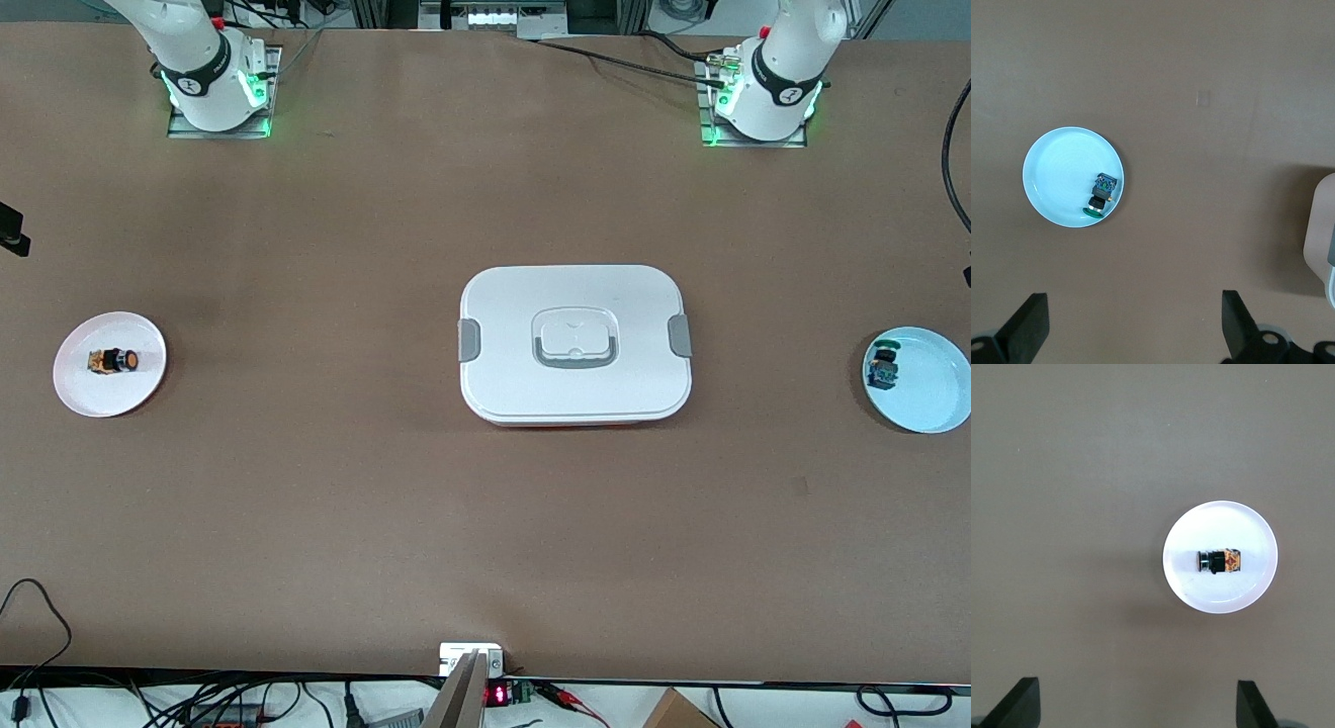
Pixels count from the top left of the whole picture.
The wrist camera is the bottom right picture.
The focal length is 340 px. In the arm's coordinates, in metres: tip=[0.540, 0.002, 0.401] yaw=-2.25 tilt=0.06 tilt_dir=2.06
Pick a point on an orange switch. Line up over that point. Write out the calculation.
Orange switch: pixel (1219, 561)
Where the gripper would land: (1160, 560)
Gap right in the picture ≈ 0.095 m
Gap up in the picture ≈ 0.003 m
Picture right, in the arm's axes = (cos(yaw), sin(yaw)) = (cos(-2.25), sin(-2.25)) = (-0.628, -0.778)
Picture up, in the arm's axes = (-sin(yaw), cos(yaw)) = (0.778, -0.628)
Move = gap right × picture right + gap up × picture up = 0.095 × (-0.628, -0.778) + 0.003 × (0.778, -0.628) = (-0.057, -0.076) m
Target = tip + move = (0.540, 0.002) + (-0.057, -0.076) = (0.483, -0.074) m
Length of the move = √((-0.057)² + (-0.076)²) = 0.095 m
Lined up to begin with (within 0.02 m)? 0.095 ≥ 0.02, so no
